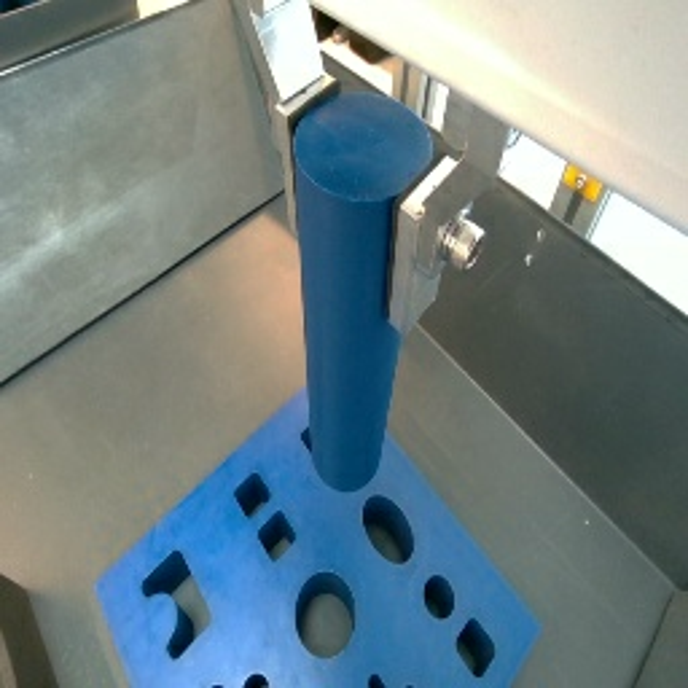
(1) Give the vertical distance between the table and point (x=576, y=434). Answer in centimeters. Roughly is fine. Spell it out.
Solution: Four centimetres.
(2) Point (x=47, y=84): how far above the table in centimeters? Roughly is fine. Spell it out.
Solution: Fifteen centimetres.
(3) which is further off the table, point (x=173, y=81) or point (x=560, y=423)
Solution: Point (x=173, y=81).
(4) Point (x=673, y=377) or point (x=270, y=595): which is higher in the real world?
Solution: Point (x=673, y=377).
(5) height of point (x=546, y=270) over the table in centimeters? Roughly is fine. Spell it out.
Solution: Twelve centimetres.
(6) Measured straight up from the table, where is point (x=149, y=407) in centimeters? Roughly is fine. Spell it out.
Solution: Zero centimetres.
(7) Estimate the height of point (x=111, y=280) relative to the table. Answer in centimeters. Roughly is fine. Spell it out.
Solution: Two centimetres.
